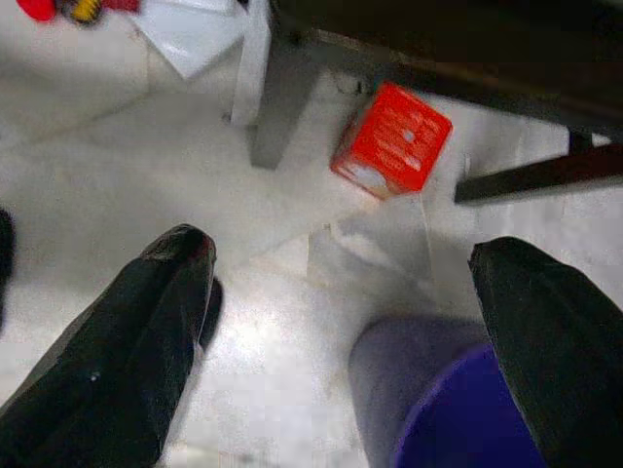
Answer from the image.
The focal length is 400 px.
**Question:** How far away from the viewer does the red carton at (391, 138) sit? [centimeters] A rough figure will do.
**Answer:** Around 53 cm.

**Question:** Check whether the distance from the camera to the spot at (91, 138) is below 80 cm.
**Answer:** Yes.

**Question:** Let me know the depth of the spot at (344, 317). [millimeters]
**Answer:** Around 639 mm.

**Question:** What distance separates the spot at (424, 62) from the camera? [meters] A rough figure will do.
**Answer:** Around 0.19 m.

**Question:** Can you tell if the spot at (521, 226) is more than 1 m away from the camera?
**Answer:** No.

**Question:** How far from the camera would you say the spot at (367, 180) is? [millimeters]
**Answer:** Around 593 mm.

